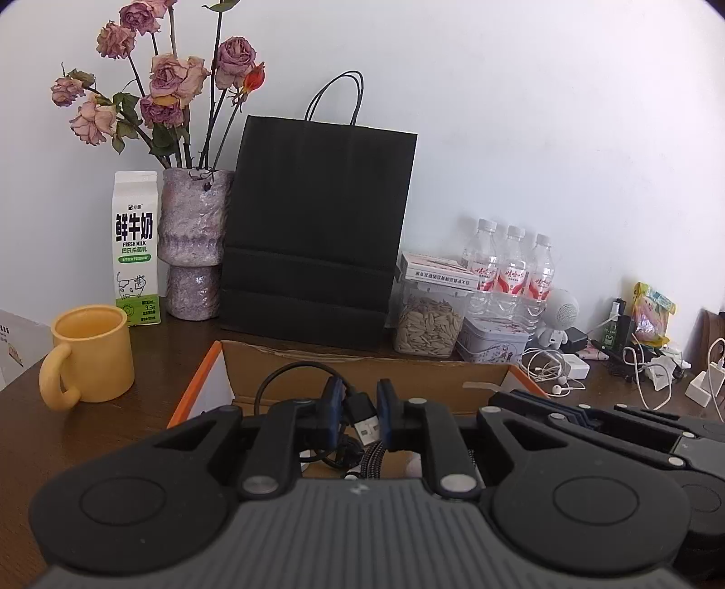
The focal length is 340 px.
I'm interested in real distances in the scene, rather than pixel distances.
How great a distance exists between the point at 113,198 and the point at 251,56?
0.875ft

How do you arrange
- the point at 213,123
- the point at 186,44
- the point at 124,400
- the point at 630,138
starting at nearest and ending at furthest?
the point at 124,400 < the point at 213,123 < the point at 186,44 < the point at 630,138

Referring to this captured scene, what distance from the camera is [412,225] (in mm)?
579

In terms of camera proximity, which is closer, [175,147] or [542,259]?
[175,147]

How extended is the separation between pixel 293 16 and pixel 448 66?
29.9 cm

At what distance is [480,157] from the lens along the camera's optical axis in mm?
543

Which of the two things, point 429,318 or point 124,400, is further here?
point 429,318

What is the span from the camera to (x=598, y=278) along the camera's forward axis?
623 millimetres

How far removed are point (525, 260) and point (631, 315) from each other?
383 mm

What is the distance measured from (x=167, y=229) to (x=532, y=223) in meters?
0.637

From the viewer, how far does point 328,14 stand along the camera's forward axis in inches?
17.56

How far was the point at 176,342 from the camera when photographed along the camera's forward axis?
0.429m

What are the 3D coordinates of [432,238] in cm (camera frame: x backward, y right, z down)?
(-58.6, 12.9, -11.5)

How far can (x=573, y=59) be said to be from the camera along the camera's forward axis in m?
0.470

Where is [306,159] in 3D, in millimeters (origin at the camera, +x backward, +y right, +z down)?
(-443, -76, -201)

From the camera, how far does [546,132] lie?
1.730ft

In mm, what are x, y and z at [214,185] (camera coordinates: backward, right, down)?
(-442, -214, -170)

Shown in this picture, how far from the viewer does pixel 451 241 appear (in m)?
0.589

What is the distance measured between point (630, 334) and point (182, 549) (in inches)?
33.89

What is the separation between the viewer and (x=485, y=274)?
55.8cm

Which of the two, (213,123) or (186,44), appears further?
(186,44)

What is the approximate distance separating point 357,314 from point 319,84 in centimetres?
39.7

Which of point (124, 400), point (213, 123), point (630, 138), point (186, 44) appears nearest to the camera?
point (124, 400)
